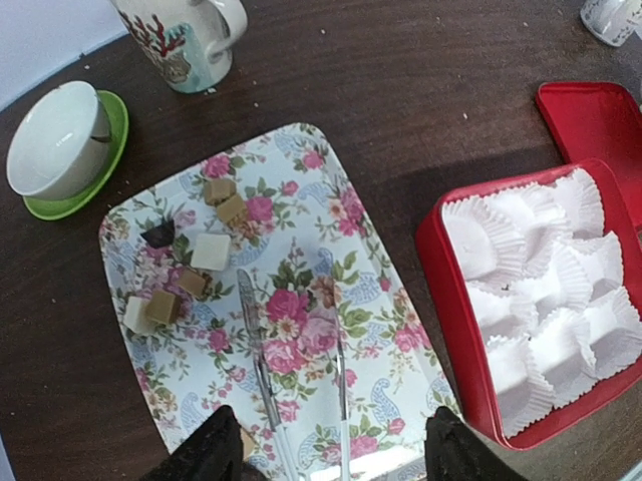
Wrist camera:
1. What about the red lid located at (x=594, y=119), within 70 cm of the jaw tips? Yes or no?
Yes
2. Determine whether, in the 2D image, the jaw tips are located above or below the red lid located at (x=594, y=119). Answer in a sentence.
In the 2D image, the jaw tips are below the red lid located at (x=594, y=119).
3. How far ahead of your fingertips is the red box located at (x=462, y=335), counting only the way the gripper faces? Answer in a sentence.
The axial distance from the jaws to the red box located at (x=462, y=335) is 10.4 cm.
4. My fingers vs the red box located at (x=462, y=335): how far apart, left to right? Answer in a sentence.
For the fingers to line up with the red box located at (x=462, y=335), the hand should shift 8.6 cm to the right.
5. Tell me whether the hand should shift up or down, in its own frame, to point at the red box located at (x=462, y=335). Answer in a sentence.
To aim directly at the red box located at (x=462, y=335), the end effector must shift, in its own frame, down.
